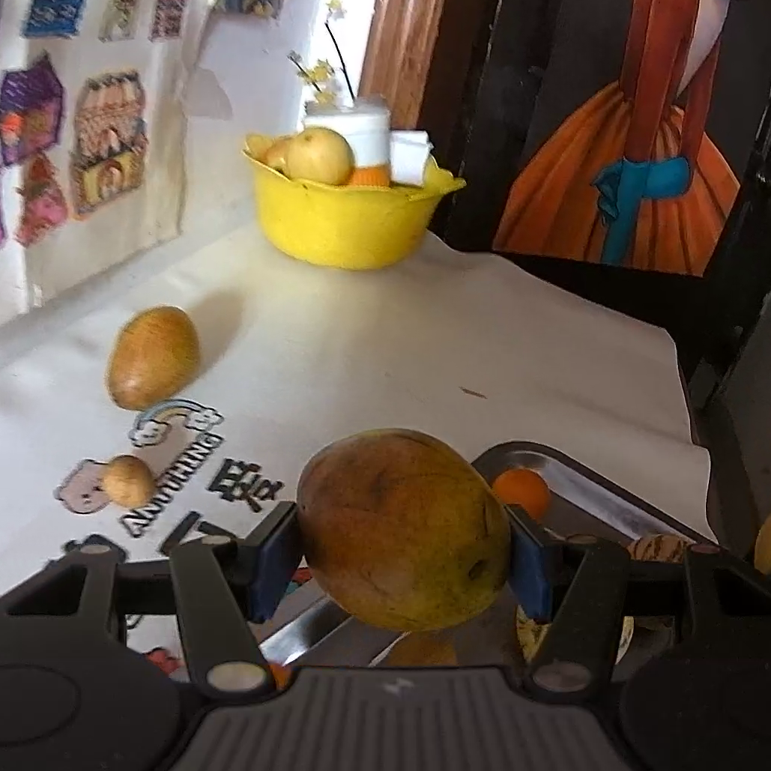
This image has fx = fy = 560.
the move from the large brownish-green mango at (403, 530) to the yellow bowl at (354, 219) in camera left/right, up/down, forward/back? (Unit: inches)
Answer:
1.6in left, then 6.7in up, then 13.8in forward.
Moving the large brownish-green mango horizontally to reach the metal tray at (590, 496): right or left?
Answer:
Right.
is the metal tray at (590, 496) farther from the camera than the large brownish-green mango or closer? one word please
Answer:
Farther.
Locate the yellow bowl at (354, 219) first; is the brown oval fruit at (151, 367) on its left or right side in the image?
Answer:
Left.
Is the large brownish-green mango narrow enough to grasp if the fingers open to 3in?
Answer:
Yes.
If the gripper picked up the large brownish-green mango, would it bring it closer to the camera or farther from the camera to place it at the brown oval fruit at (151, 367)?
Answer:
Farther.
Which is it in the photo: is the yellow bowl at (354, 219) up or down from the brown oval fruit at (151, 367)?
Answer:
Up.
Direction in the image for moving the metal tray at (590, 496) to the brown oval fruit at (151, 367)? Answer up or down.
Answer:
Up.
